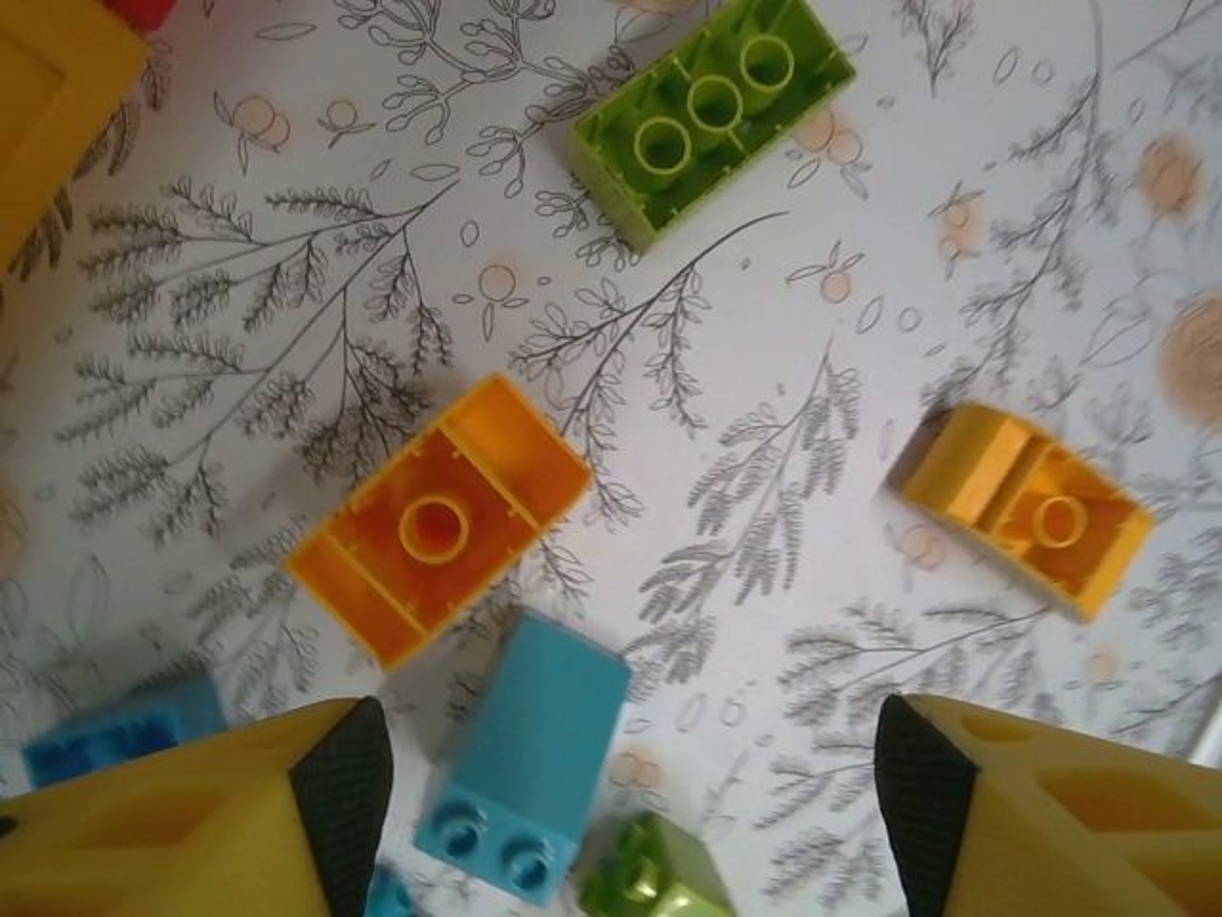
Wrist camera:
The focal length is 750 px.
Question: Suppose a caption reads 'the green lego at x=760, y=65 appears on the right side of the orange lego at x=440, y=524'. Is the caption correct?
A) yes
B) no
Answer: A) yes

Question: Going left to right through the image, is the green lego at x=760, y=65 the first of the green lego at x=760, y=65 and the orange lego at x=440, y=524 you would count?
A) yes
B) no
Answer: B) no

